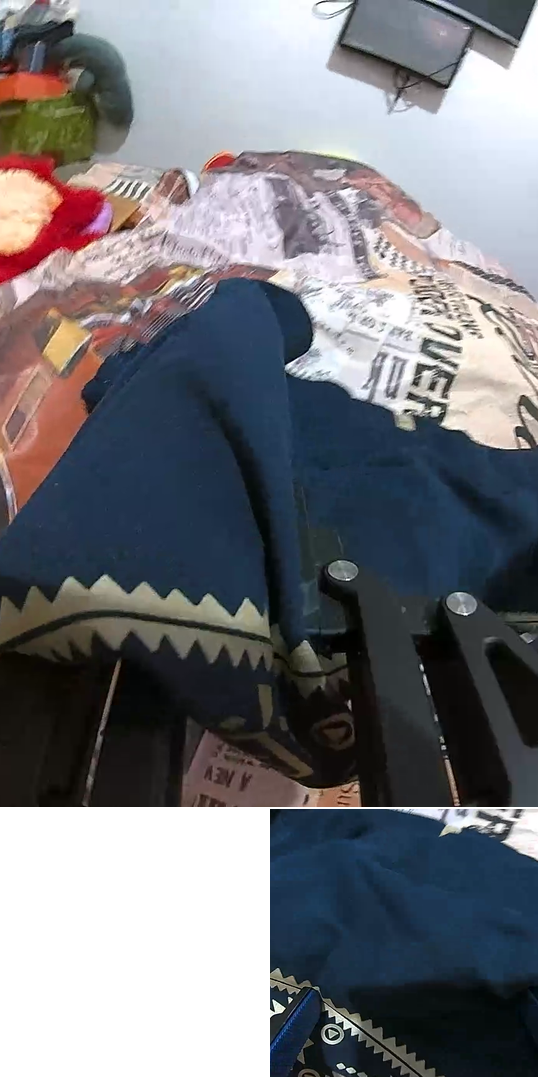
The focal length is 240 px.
Which sits closer to the camera, the surface at (361, 973) or the surface at (483, 855), in this frame? Reply in plain English.

The nearer one is the surface at (361, 973).

Please tell me the depth of the garment at (416, 909) as seen from the camera. Reply in plain English.

Maybe 12.3 centimeters.

Determine whether the surface at (285, 947) is positioned at a distance of less than 19 centimeters from the camera.

Yes

What's the depth to the surface at (278, 929)? Reply in plain English.

12.2 centimeters.

If I'm looking through this camera, how far away is the surface at (462, 1042)? Reply in plain English.

Roughly 10.1 centimeters from the viewpoint.

Estimate the distance from the camera to the surface at (317, 995). Reply in plain English.

It's 11.0 centimeters away.

How far from the camera would you say the surface at (511, 936) is? Reply in plain English.

It's 11.0 centimeters away.

